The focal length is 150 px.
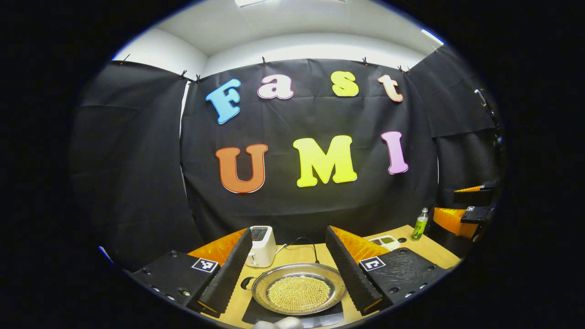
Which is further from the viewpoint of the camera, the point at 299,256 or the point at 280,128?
the point at 280,128

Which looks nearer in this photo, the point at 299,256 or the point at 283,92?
the point at 299,256

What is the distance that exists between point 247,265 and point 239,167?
0.574 meters

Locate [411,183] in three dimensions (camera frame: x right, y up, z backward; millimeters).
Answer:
(783, -121, -706)

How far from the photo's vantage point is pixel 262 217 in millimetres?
743

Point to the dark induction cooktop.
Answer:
(256, 315)

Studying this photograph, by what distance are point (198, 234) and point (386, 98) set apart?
5.214 ft

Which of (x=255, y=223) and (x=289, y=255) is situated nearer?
(x=289, y=255)

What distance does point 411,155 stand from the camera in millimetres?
712

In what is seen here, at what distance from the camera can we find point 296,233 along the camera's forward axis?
738 mm

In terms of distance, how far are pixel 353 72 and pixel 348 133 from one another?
535 mm

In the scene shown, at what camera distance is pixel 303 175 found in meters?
0.765

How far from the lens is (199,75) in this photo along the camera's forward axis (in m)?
0.780

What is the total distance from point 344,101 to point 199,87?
3.392ft

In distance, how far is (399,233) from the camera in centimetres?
56.0

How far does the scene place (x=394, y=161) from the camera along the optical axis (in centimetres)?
71.4

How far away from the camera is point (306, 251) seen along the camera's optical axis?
23.34 inches

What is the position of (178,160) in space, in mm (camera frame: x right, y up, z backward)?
(-669, 44, -680)
